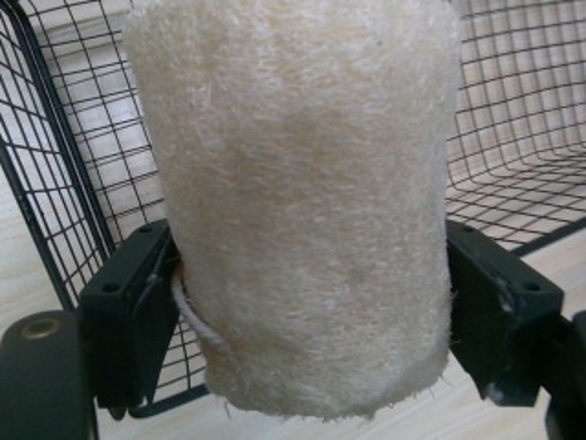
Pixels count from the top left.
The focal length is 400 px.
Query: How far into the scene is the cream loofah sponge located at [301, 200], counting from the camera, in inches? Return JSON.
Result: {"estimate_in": 2.4}
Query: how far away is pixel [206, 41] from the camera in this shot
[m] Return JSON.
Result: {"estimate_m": 0.055}
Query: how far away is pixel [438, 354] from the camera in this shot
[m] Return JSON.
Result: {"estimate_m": 0.078}
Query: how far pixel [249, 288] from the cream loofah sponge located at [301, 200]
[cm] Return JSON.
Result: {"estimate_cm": 1.8}
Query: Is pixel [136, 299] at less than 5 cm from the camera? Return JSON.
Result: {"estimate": false}
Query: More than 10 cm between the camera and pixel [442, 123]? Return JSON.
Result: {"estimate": false}
